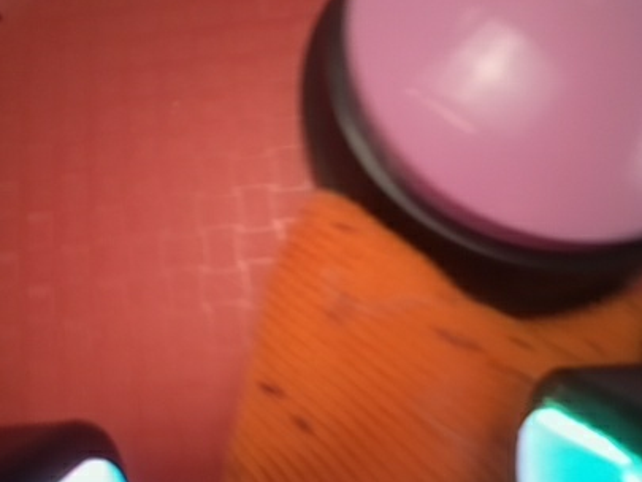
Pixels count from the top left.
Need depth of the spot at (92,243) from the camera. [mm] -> 120 millimeters
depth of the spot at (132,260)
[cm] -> 11.9 centimeters
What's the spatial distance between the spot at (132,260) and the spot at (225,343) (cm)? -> 2.9 centimeters
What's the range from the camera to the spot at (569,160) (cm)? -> 8.0 centimeters
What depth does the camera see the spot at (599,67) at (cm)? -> 8.3 centimeters
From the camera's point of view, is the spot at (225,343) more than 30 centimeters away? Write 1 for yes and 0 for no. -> 0
